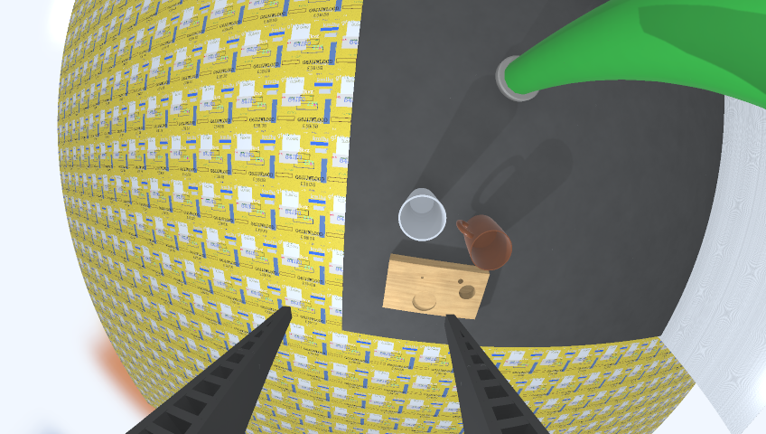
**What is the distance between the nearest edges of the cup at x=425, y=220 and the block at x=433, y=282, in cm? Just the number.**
9.2

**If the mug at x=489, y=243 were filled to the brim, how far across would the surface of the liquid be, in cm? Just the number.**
7.3

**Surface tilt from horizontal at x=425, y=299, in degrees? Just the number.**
0

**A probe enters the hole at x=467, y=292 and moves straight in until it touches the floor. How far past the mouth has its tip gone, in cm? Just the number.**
2.3

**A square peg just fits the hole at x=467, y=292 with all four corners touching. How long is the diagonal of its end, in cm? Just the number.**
3.6

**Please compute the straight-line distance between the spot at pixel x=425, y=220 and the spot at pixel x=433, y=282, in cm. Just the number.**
14.0

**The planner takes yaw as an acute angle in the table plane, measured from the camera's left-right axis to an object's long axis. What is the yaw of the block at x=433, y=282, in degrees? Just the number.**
7

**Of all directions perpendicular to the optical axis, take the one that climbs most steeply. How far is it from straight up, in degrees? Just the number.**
71

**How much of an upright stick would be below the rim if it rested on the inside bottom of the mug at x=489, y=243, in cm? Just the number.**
9.3

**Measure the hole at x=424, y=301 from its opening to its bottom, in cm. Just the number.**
0.5

